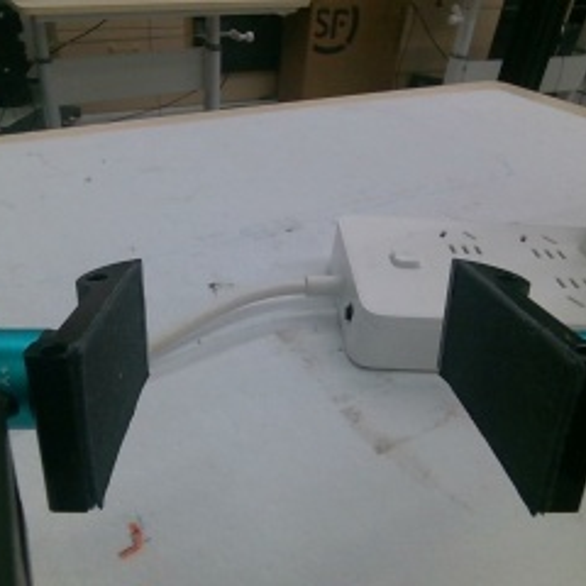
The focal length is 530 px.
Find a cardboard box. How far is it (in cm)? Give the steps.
Position in the image: (340, 47)
Edge pixels: (284, 50), (399, 50)
Span in the image = 399 - 284 = 115 px
Real span: about 57.2 cm
Depth = focal length * real span / span in the image = 530 * 57.2 / 115 = 263.6 cm
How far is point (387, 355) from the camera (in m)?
0.224
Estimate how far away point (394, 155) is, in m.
0.442
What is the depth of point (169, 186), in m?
0.371
